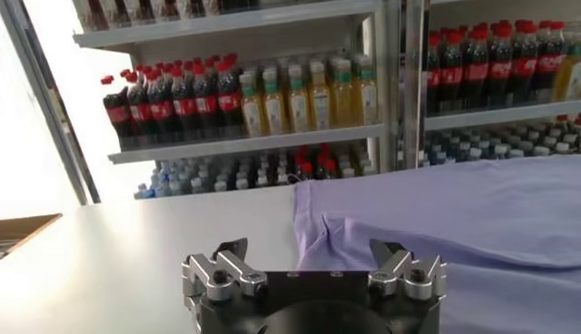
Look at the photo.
> I'd like the distance from the camera to the spot at (349, 96).
The camera sees the spot at (349, 96) at a depth of 91.9 centimeters.
> Guess how far the spot at (499, 64) is from the lens.
The z-distance from the camera to the spot at (499, 64) is 87.7 centimeters.
> How much farther off is the spot at (461, 112) than the spot at (364, 265)?
The depth gap between the spot at (364, 265) and the farther spot at (461, 112) is 64.6 centimeters.
> How much distance lies between the spot at (461, 112) and the spot at (104, 169), point to point?
The vector from the spot at (461, 112) to the spot at (104, 169) has a length of 178.8 centimeters.
> Find the depth of the spot at (109, 220).
The spot at (109, 220) sits 40.0 centimeters from the camera.
> Of the spot at (117, 239) and the spot at (104, 169), which lies nearer to the camera?
Between the spot at (117, 239) and the spot at (104, 169), the one more in the foreground is the spot at (117, 239).
